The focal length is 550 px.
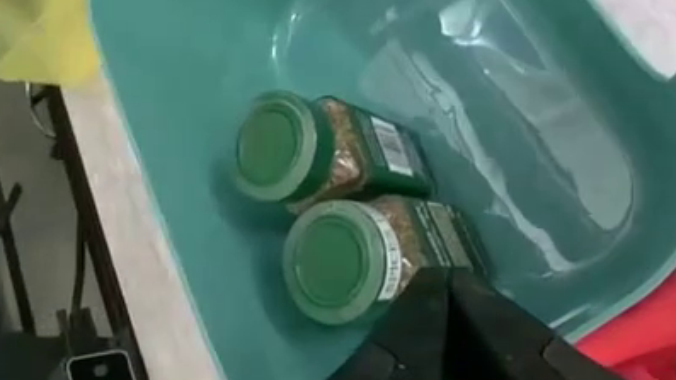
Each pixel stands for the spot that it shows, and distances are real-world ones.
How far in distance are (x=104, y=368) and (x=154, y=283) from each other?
65mm

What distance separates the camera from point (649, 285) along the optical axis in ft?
0.42

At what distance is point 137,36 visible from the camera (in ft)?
0.97

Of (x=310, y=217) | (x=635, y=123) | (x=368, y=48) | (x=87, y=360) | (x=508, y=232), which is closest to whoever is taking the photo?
(x=310, y=217)

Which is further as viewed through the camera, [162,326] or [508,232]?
[162,326]

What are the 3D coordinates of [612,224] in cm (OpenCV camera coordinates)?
(12.6, 1.6, 24.2)

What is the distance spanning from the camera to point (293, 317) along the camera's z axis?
0.24 meters

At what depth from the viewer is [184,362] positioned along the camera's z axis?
1.298ft

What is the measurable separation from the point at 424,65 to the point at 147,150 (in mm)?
153

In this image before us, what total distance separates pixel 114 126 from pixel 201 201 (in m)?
0.25

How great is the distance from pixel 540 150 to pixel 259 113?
138 mm

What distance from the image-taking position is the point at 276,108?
22.2 cm

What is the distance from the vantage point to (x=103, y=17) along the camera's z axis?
285 millimetres

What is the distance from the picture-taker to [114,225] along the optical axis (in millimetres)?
457

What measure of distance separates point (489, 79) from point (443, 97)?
28 millimetres

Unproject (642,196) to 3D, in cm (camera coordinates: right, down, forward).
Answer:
(13.6, 0.3, 23.4)

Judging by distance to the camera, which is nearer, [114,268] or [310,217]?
[310,217]

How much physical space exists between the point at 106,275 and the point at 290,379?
11.17 inches

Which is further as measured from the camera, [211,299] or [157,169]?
[157,169]

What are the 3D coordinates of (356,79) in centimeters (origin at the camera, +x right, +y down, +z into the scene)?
(1.2, -6.7, 33.6)

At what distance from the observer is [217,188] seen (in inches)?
10.81

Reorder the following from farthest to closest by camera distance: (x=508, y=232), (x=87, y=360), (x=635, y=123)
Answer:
(x=87, y=360), (x=508, y=232), (x=635, y=123)

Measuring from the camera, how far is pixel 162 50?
305mm
